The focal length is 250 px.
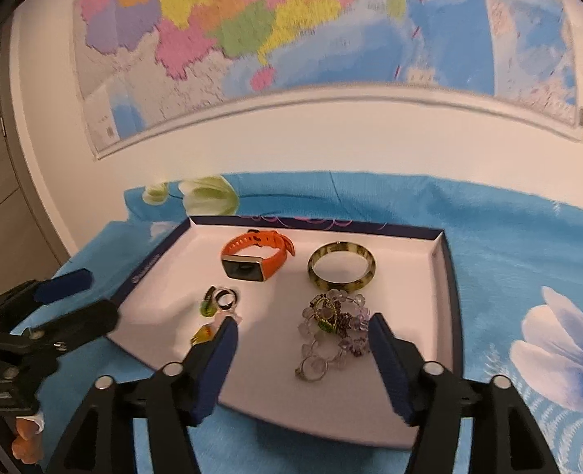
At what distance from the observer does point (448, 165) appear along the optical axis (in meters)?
0.250

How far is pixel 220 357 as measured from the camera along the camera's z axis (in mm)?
85

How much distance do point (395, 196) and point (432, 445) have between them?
0.272 meters

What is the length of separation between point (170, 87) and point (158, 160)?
0.475 feet

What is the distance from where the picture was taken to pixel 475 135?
0.705 feet

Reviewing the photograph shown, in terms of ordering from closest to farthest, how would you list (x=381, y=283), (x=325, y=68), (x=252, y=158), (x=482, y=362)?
(x=482, y=362)
(x=381, y=283)
(x=325, y=68)
(x=252, y=158)

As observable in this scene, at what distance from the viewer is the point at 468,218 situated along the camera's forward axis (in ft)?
0.803

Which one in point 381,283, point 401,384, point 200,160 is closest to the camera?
point 401,384

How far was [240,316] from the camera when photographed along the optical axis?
20.0 cm

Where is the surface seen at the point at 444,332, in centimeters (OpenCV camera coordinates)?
(10.8, 6.6, 14.5)

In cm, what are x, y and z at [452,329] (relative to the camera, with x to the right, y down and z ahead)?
(10.7, 6.0, 13.5)

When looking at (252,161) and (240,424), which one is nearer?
(240,424)

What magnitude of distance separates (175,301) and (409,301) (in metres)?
0.216

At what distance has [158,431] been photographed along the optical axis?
0.143ft

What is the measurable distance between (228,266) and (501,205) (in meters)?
0.317

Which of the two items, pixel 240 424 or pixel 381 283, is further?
pixel 381 283

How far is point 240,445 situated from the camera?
0.113 m

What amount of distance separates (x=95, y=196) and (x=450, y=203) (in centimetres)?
84.2

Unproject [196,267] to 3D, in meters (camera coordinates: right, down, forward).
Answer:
(-0.106, 0.032, 0.266)

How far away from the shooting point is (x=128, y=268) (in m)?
0.291

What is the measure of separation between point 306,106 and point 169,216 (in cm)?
31.3

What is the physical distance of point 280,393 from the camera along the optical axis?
0.463 feet

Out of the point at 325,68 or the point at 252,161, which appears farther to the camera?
the point at 252,161
